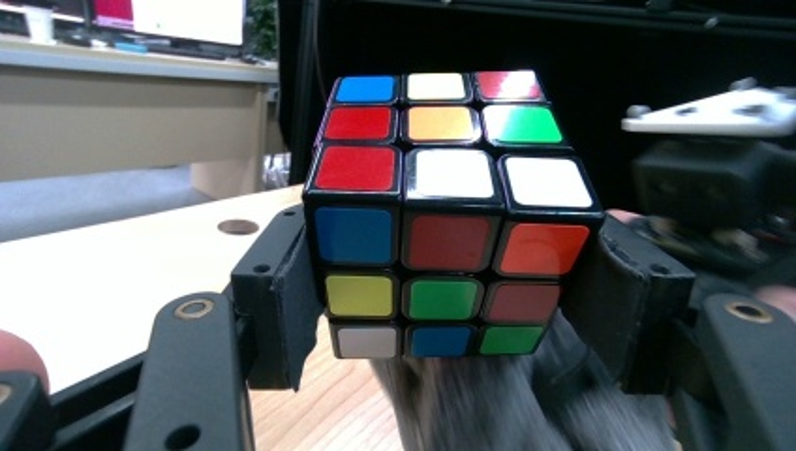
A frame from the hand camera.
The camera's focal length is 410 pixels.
Question: width of the puzzle cube at (x=449, y=217)? I need it in cm. A rough figure will do.
Answer: 6 cm.

Question: Pick the nearer of the cloth at (x=489, y=403) and the puzzle cube at (x=449, y=217).
Answer: The puzzle cube.

